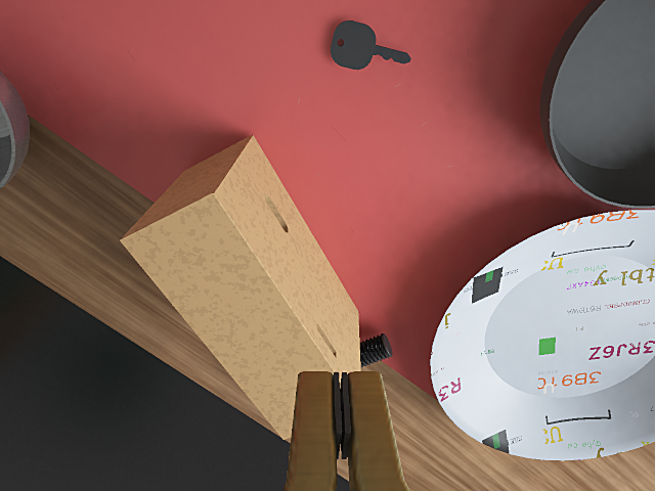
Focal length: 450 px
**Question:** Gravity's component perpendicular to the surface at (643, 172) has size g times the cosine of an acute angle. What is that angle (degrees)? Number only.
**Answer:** 53

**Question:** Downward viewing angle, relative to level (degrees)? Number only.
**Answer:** 61

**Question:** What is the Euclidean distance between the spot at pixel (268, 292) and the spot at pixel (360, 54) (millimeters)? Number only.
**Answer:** 149

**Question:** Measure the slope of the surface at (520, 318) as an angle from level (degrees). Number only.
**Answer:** 0

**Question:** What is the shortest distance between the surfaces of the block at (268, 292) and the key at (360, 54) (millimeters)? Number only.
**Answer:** 69

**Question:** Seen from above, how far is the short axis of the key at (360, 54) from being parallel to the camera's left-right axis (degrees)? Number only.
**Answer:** 81

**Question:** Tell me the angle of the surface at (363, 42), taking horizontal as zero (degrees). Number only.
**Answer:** 0

